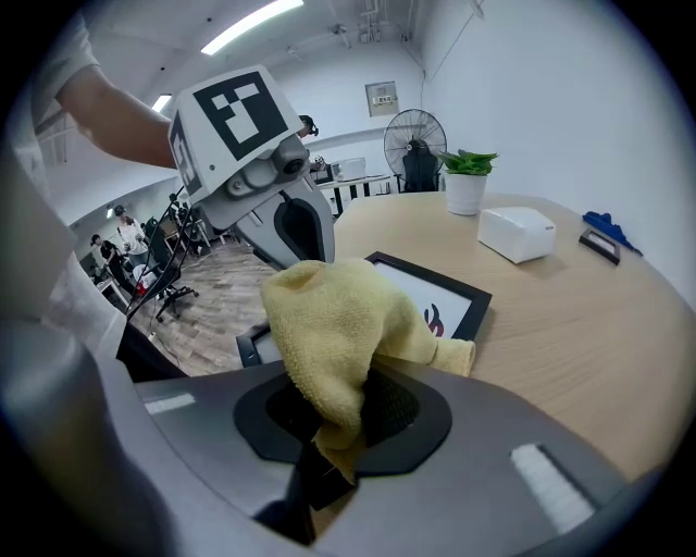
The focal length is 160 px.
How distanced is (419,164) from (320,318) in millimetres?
2350

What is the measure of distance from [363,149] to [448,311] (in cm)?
311.4

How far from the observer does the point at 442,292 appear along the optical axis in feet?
0.498

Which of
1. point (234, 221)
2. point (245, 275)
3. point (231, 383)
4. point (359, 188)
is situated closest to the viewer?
point (231, 383)

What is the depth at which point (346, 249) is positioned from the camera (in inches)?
11.12

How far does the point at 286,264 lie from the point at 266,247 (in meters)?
0.023

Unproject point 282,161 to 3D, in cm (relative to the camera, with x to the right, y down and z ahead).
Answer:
(-5.0, -8.3, 10.4)

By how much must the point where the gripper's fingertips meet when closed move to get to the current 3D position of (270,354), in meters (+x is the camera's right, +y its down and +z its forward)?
(-0.060, 0.017, 0.017)

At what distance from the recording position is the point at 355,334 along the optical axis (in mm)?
72

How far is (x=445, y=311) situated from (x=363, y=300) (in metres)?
0.098

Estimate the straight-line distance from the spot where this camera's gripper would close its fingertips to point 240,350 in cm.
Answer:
9.4

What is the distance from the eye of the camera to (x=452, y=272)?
0.605 ft

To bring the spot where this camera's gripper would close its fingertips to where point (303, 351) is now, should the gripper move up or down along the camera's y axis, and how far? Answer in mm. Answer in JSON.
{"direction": "up", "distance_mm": 19}

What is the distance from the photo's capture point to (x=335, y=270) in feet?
0.305

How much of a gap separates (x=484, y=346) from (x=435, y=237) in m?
0.210

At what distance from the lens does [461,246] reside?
23.2 cm

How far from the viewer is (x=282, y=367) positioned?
0.071 m

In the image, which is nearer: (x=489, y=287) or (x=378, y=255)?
(x=489, y=287)

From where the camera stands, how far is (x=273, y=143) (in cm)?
9.1

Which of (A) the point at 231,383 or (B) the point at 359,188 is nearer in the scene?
(A) the point at 231,383

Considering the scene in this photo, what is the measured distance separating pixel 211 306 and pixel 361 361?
7.031ft

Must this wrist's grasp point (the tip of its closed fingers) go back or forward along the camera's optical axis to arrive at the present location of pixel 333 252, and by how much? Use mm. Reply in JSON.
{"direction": "forward", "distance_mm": 70}

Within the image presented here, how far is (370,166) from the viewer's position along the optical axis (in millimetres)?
2560

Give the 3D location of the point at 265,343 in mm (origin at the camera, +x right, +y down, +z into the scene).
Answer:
(-75, 65, 134)

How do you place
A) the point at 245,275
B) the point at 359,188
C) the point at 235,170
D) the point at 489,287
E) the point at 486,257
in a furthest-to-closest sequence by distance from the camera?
the point at 359,188 → the point at 245,275 → the point at 486,257 → the point at 489,287 → the point at 235,170

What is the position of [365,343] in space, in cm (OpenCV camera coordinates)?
(0.8, 3.3, 7.2)

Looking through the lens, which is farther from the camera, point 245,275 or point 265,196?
point 245,275
